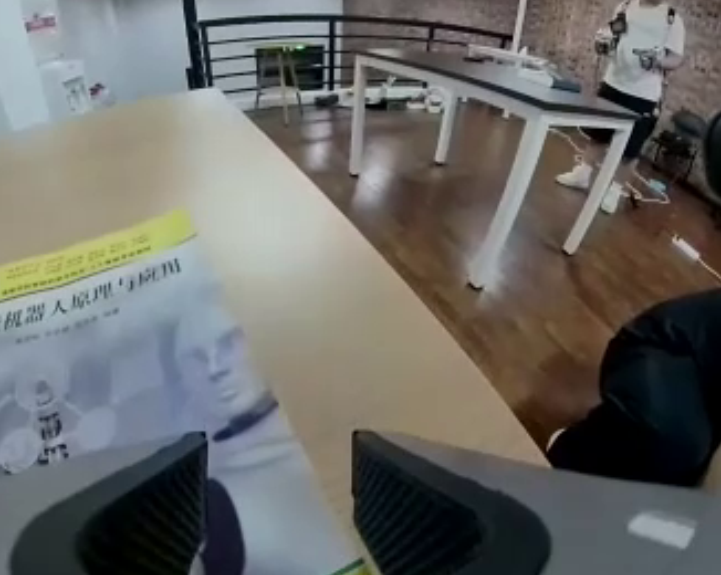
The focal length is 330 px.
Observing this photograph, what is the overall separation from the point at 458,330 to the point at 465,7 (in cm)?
533.3

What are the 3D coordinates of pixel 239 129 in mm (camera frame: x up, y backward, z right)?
(234, -433, -168)

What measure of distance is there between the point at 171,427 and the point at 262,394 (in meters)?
0.04

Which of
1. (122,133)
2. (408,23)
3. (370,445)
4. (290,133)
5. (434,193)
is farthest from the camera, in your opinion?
(408,23)

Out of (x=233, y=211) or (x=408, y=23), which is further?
(x=408, y=23)

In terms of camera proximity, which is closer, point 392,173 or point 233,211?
point 233,211

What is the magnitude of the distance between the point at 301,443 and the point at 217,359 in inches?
2.17

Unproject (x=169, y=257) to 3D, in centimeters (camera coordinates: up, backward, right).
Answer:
(1.9, -19.0, -12.3)

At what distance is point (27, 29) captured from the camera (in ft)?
2.79

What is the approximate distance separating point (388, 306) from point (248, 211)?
14.8 cm

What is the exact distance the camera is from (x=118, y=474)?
0.05 m

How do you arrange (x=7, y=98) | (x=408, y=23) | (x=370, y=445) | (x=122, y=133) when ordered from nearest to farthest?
(x=370, y=445) → (x=122, y=133) → (x=7, y=98) → (x=408, y=23)

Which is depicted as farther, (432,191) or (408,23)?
(408,23)

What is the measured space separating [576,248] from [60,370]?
201.5 cm

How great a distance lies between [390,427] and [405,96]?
13.334 ft

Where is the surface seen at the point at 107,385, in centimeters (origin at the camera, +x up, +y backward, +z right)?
(-4.8, -12.1, -11.3)

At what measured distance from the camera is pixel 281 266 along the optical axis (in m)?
0.22

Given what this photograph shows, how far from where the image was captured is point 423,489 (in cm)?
6.5

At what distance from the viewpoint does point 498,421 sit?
0.526 ft

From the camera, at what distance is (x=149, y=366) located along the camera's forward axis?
13.4cm

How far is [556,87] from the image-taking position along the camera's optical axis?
1212 millimetres

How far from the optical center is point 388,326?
19.4 centimetres

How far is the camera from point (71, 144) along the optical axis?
378 mm
